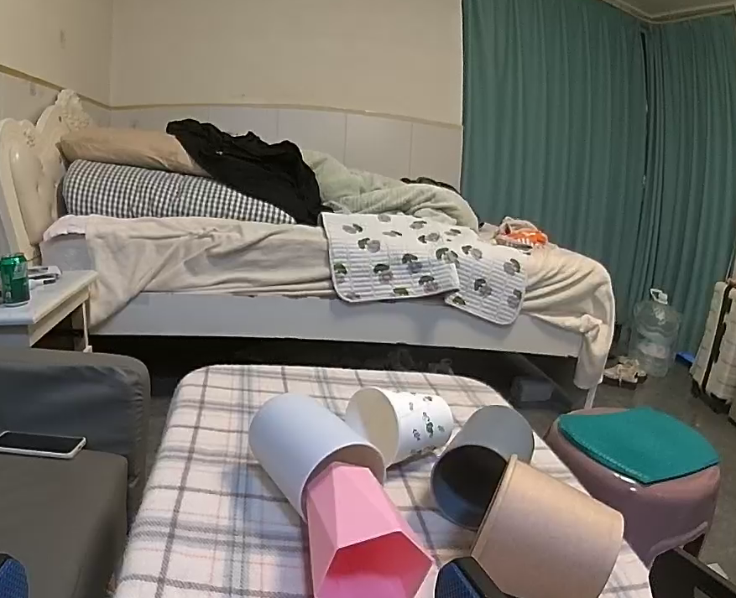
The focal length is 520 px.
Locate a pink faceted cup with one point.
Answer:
[358,555]

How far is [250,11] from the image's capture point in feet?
8.797

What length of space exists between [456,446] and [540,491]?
89 mm

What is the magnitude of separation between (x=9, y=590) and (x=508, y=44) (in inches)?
144.81

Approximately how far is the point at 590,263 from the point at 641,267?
2194 millimetres

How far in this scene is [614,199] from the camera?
346.3 cm

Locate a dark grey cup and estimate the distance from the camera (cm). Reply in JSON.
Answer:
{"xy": [480, 463], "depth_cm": 36.6}

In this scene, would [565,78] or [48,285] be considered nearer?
[48,285]

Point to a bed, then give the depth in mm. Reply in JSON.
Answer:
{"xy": [291, 262], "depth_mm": 1555}

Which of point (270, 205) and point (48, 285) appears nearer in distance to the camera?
point (48, 285)

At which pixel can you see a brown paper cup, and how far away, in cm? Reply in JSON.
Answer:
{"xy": [551, 543], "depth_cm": 26.7}

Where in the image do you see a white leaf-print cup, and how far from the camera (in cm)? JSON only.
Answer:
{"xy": [404, 421], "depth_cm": 41.9}

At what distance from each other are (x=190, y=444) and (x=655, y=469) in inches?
23.49

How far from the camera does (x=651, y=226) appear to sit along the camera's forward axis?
3499 mm

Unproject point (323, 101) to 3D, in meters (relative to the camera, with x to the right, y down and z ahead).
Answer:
(-0.196, -1.168, 2.891)

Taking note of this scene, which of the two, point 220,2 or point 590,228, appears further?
point 590,228

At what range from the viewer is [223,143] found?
180.1 cm

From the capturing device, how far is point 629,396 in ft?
7.509

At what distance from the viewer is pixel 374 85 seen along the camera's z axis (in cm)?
294.1

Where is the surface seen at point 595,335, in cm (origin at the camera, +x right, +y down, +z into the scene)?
(83.7, 8.6, 176.5)

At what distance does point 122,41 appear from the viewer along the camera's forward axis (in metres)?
2.525

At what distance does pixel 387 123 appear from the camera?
2989mm

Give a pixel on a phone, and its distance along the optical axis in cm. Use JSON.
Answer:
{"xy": [37, 444], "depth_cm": 69.4}
